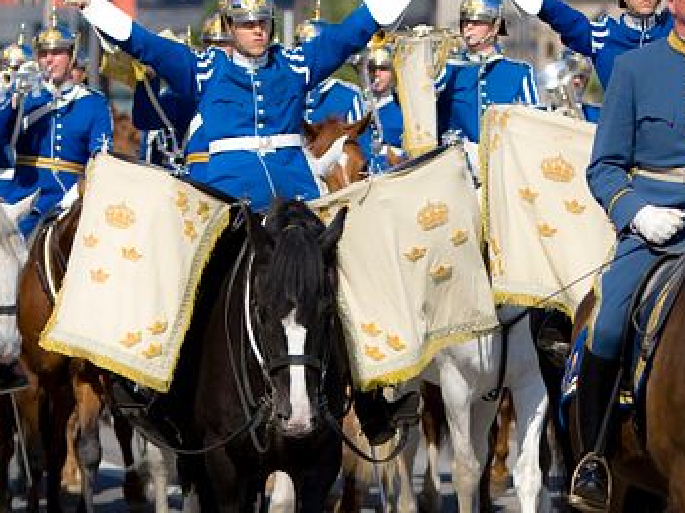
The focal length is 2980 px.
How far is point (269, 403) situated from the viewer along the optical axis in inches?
463

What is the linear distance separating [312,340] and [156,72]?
2.37 m

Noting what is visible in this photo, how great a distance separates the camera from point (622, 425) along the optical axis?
10935 millimetres

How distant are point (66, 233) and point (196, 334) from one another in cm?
353

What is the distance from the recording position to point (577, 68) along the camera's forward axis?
736 inches

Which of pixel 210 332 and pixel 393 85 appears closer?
pixel 210 332

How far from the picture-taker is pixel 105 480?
68.8 feet

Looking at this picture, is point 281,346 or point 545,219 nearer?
point 281,346

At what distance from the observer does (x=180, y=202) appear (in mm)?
12409

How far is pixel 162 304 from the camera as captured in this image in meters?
12.3

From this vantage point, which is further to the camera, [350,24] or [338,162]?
[338,162]

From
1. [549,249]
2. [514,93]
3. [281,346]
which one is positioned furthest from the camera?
[514,93]

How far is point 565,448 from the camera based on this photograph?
11861 mm

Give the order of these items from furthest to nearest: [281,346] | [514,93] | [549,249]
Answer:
1. [514,93]
2. [549,249]
3. [281,346]

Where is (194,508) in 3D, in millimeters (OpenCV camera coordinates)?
(-621, 1056, 12501)

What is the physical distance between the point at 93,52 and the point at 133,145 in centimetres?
2877

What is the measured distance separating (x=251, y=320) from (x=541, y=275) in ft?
8.13

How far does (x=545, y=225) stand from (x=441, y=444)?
542 cm

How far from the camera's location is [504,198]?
14275 mm

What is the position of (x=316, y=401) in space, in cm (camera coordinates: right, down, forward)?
(-10, 56, 1160)

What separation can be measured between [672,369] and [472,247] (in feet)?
11.0

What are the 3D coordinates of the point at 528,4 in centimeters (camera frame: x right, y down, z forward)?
(85, -116, 1372)

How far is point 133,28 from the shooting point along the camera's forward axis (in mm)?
13436
